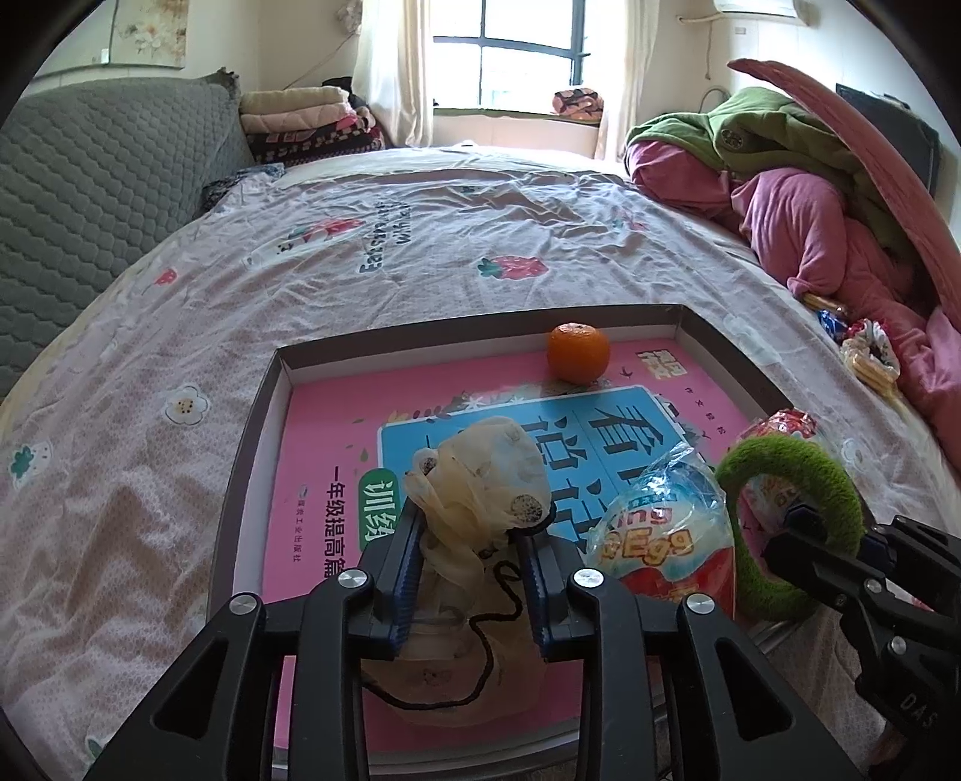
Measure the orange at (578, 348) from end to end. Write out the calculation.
Real size ≈ 3.9 cm
Endpoints: (574, 385), (581, 323)
Size in pixels = sqrt((581 - 574)^2 + (385 - 323)^2) = 62 px
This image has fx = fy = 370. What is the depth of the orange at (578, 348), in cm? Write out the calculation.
Distance from the camera = focal length * real size / size in pixels = 370 * 3.9 / 62 = 23.3 cm
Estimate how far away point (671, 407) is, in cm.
21.1
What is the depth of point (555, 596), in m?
0.073
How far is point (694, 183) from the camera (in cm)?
62.4
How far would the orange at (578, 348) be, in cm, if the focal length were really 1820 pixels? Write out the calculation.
Distance from the camera = focal length * real size / size in pixels = 1820 * 3.9 / 62 = 114.5 cm
